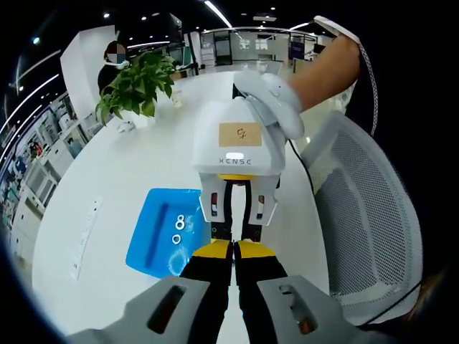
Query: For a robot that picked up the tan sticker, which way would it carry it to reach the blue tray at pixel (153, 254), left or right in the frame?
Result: left
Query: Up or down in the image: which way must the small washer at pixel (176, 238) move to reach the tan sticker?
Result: up
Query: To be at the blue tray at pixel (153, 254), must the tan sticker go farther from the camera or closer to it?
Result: farther
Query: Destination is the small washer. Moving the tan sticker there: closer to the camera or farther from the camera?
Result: farther
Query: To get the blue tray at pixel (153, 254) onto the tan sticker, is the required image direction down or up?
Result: up
